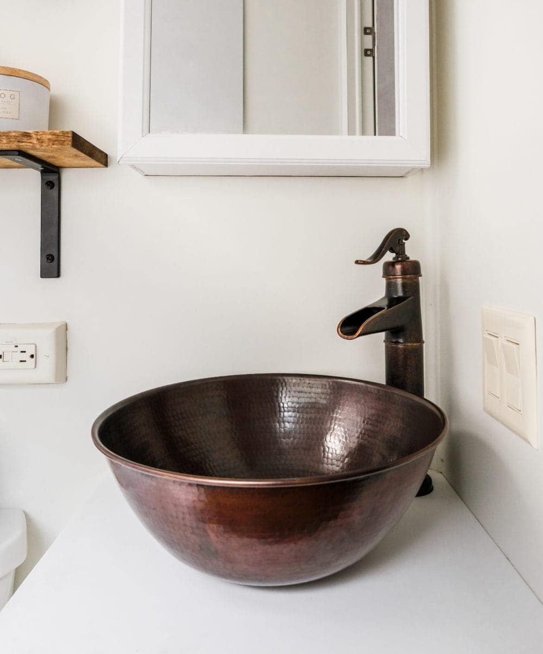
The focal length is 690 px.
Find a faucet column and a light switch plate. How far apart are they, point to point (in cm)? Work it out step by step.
Faucet column: at (409, 331), depth ≈ 84.1 cm
Light switch plate: at (511, 371), depth ≈ 69.5 cm
Difference across the image ≈ 8.3 cm
Depth difference = 84.1 - 69.5 = 14.6 cm
Straight-line distance = √(difference across the image² + depth difference²) = √(8.3² + 14.6²) = 16.8 cm
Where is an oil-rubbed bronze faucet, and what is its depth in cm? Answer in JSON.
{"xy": [396, 319], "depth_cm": 82.3}
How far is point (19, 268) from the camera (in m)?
0.945
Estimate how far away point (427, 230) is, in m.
0.951
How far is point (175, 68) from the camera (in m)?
0.865
